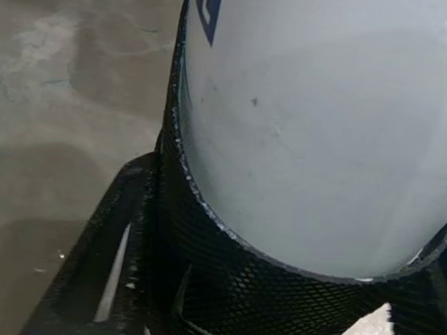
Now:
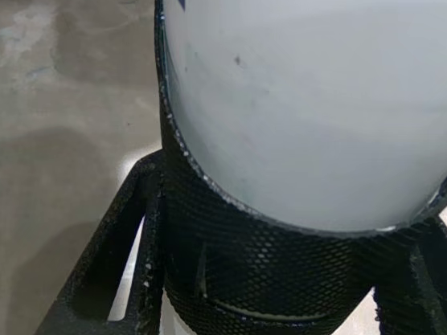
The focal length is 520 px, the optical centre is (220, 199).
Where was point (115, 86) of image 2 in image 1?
[128, 112]
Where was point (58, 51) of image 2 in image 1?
[75, 66]
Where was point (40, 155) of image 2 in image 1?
[44, 169]
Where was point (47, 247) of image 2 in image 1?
[39, 266]
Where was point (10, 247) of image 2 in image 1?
[1, 260]
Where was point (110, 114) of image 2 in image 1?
[119, 140]
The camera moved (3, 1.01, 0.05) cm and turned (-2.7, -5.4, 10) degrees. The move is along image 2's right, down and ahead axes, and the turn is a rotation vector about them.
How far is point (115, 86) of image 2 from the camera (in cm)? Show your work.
Match in image 1: (128, 112)
Lens distortion: small
Corrected for the turn = (128, 112) rotated by (2.7, 5.4, -10) degrees = (161, 101)
Parallax in x = 161 − 115 = 46 px
Pixels from centre = 161 − 220 = -59 px
Depth = (focal length × move right − pixels from centre × move ahead) / parallax = (520 × 3 − (-59) × 0.05) / 46 = (1560 − (-2.95)) / 46 = 1562.95 / 46 = 34.0 cm
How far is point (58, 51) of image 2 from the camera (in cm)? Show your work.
Match in image 1: (75, 66)
Lens distortion: small
Corrected for the turn = (75, 66) rotated by (2.7, 5.4, -10) degrees = (102, 66)
Parallax in x = 102 − 58 = 44 px
Pixels from centre = 102 − 220 = -118 px
Depth = (focal length × move right − pixels from centre × move ahead) / parallax = (520 × 3 − (-118) × 0.05) / 44 = (1560 − (-5.9)) / 44 = 1565.9 / 44 = 35.6 cm
